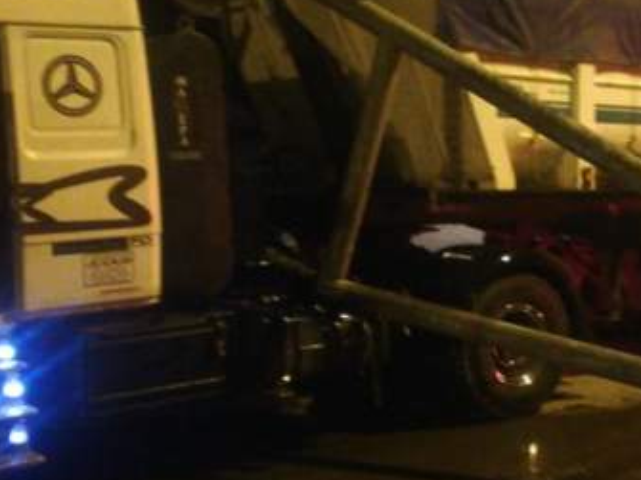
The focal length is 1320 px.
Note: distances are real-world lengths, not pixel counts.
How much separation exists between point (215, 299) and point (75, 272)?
42.5 inches

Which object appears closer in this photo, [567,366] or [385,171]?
[567,366]

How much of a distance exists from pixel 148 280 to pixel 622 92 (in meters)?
4.02

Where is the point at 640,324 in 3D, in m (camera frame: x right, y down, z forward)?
(2.58, 0.69, 10.54)

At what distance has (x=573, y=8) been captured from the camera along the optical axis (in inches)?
345

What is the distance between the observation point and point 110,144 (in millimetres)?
6670

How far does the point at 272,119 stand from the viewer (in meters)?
8.94

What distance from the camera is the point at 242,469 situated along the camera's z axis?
7.62m

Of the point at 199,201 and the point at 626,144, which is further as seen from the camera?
the point at 626,144

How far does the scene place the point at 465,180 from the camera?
27.4 ft

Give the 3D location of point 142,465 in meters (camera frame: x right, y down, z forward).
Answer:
(-1.00, 1.29, 7.82)

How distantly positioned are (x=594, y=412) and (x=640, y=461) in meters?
1.40

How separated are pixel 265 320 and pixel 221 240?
530 millimetres

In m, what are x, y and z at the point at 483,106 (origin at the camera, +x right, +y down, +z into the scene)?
(1.01, -0.84, 8.24)

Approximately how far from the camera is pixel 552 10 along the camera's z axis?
28.2 ft

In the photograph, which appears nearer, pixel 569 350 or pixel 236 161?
pixel 569 350

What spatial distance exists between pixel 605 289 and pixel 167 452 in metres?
3.62

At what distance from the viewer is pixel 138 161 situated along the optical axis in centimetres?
674

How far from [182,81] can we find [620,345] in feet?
18.4

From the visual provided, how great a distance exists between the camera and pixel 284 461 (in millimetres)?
7761

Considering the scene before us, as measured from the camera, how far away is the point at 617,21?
9.08 meters
